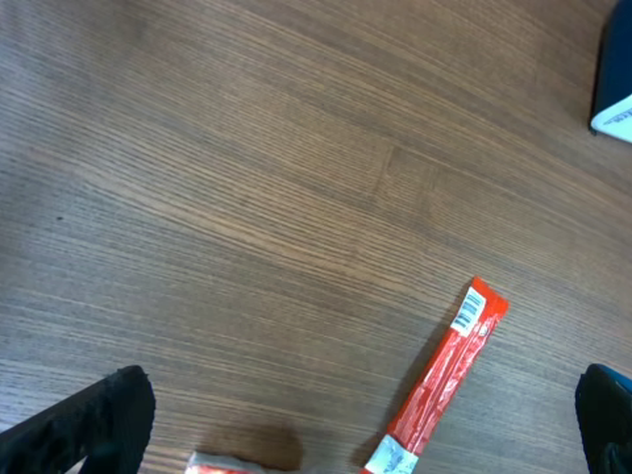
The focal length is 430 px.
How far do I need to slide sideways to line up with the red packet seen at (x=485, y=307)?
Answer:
right: 0.085 meters
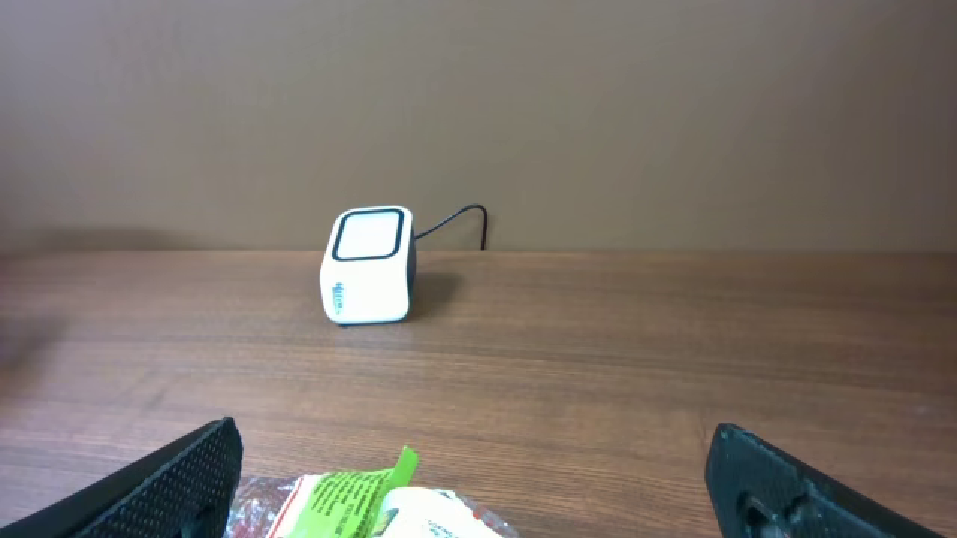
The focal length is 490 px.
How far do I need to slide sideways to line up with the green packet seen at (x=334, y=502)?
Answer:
left: 0.077 meters
